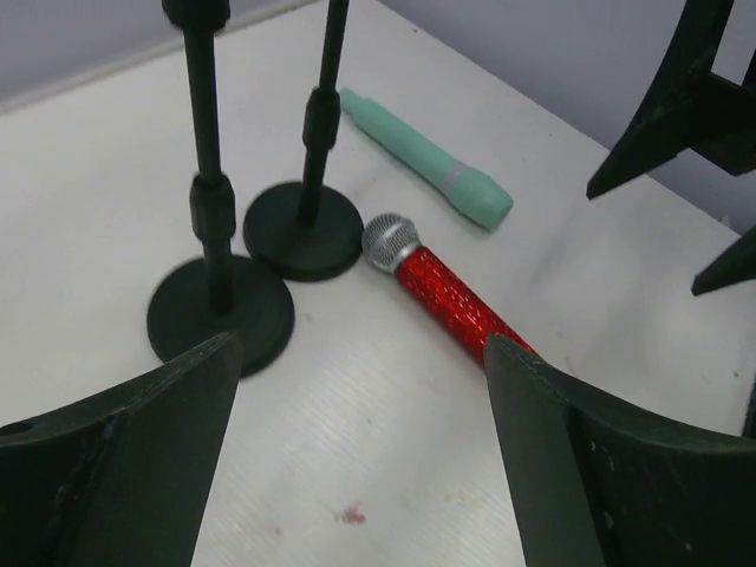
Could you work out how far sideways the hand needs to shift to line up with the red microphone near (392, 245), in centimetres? Right by 1.6 centimetres
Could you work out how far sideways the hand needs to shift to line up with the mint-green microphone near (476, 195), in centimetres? Right by 10.1 centimetres
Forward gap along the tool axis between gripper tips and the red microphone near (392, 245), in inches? 7.7 inches
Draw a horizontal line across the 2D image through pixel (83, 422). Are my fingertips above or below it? Above
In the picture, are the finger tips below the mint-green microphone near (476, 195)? Yes
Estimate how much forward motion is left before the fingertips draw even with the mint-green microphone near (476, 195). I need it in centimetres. 28.2 centimetres
